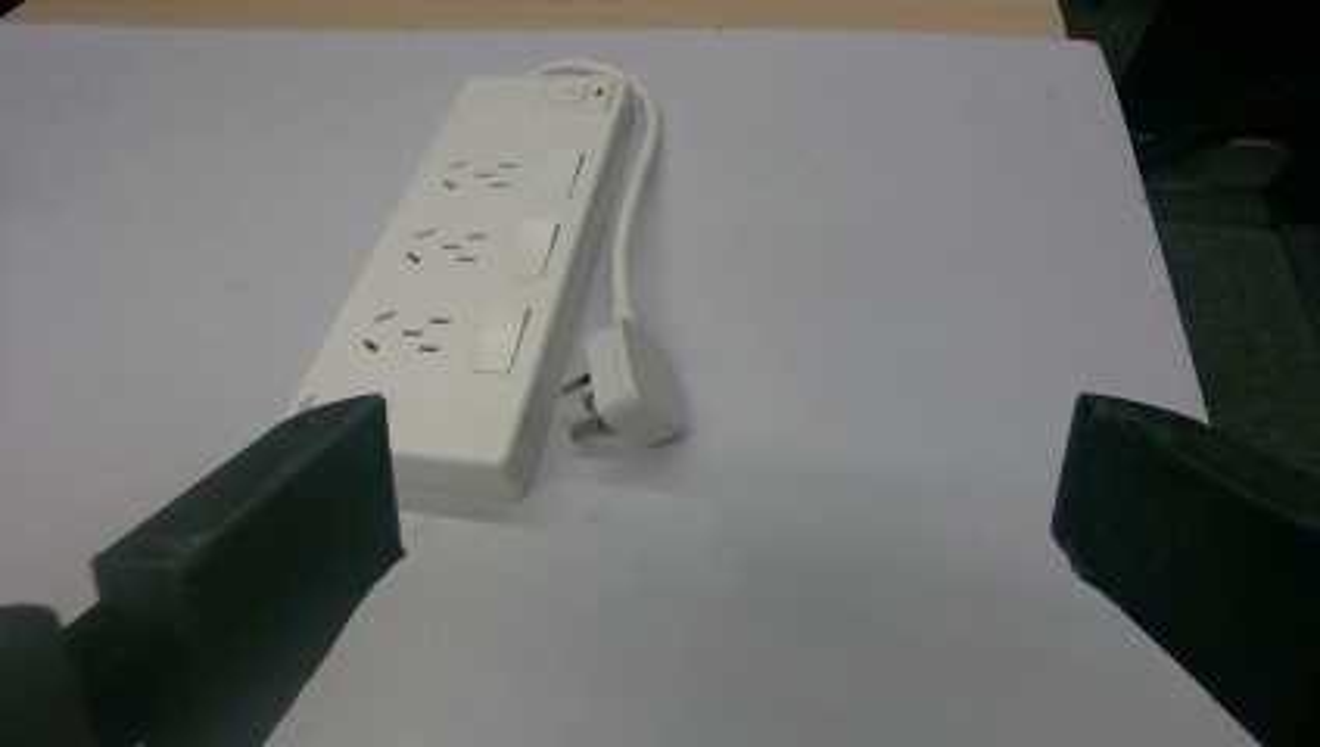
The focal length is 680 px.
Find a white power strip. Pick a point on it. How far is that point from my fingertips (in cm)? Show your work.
Where the fingertips would meet: at (711, 424), depth ~ 11.2 cm
White power strip: at (468, 281), depth ~ 26.0 cm
Forward = object depth - fingertip depth = 26.0 - 11.2 = 14.8 cm
Right of the fingertips ~ -8.2 cm
Down from the fingertips ~ -4.4 cm
Total distance = sqrt(forward**2 + right**2 + down**2) = sqrt(14.8**2 + (-8.2)**2 + (-4.4)**2) = 17.5 cm
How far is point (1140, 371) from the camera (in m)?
0.238
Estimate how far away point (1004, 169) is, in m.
0.300
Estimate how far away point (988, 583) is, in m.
0.202
